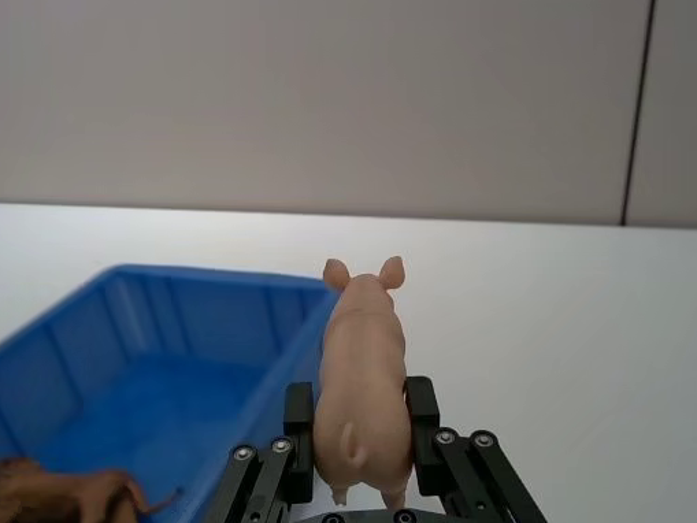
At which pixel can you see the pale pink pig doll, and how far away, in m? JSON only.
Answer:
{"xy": [362, 377], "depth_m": 0.162}

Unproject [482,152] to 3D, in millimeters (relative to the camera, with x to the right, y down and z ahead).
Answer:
(129, -105, 520)

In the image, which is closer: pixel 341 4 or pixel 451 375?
pixel 451 375

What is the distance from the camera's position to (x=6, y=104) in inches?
26.15

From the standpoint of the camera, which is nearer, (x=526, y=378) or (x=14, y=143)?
(x=526, y=378)

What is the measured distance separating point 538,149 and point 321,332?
0.32 meters

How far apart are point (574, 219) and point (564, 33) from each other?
0.17 meters

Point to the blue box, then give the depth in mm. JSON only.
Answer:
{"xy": [237, 308], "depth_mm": 351}

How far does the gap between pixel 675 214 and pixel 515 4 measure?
0.785 ft

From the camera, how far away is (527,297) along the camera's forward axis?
1.367 feet

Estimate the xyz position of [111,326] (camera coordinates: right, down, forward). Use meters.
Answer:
(-0.164, 0.045, 0.370)

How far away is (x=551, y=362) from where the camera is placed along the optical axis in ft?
1.15

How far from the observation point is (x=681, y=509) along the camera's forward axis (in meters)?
0.25

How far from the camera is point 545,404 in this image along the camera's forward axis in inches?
12.56

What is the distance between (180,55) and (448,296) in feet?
1.24

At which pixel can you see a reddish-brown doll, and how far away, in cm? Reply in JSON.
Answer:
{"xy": [45, 507], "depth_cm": 25.0}

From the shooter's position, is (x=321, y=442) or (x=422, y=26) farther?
(x=422, y=26)

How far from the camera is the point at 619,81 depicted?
0.45 metres

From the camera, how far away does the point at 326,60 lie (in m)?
0.52

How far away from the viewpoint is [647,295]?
0.40m
